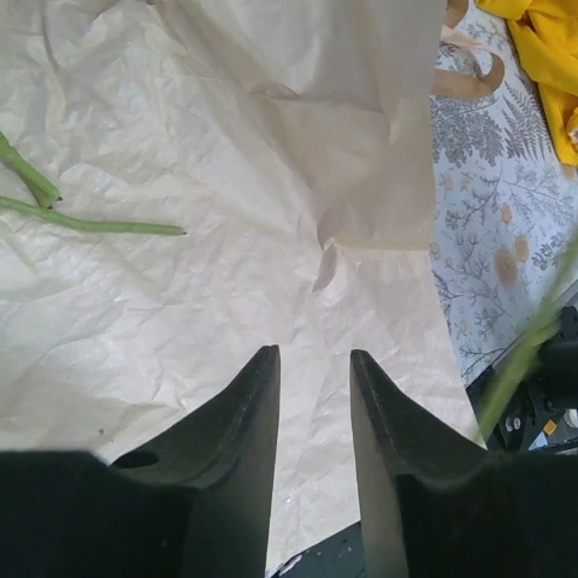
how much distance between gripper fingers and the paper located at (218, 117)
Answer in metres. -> about 0.186 metres
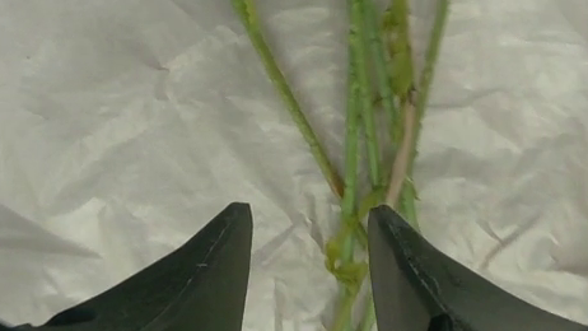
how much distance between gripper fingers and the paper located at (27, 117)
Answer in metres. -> about 0.136 metres
